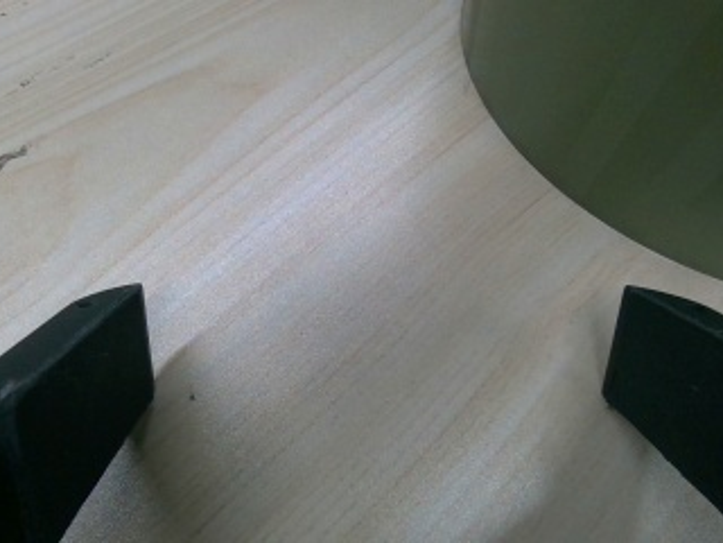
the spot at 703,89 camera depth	3.3in
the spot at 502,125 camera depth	5.1in
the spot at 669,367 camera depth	3.0in
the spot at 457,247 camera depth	4.5in
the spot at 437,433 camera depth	3.8in
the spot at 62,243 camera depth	4.3in
